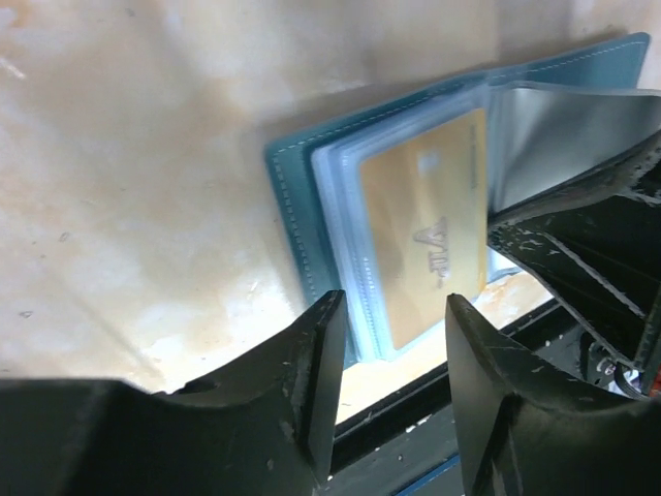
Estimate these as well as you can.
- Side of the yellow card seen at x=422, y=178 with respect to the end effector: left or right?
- Right.
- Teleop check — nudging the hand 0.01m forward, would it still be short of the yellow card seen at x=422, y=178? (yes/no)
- Yes.
